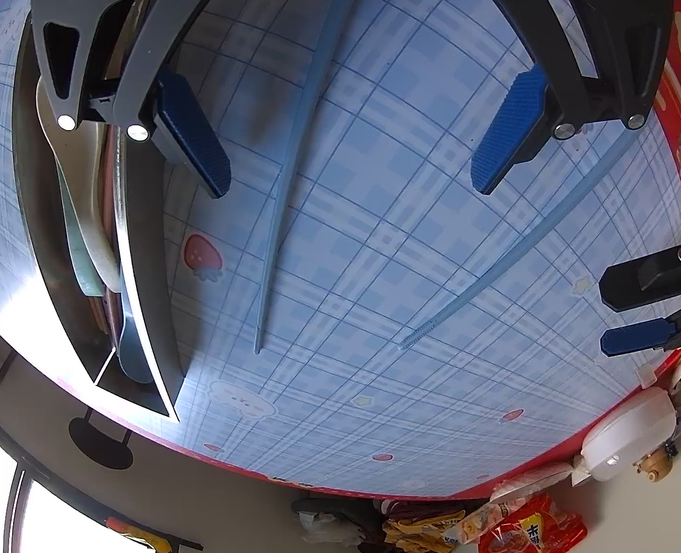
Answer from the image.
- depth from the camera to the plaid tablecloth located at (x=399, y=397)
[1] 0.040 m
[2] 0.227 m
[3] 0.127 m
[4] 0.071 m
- 2
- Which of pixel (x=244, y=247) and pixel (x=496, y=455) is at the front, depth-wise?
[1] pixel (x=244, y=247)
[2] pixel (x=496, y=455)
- 1
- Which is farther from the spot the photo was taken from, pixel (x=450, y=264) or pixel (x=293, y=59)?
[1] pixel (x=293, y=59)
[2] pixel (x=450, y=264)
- 2
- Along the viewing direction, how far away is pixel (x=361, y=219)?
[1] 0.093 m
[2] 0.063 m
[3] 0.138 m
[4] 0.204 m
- 3
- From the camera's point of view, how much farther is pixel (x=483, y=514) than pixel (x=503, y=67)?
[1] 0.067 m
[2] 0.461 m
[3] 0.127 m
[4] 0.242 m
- 2
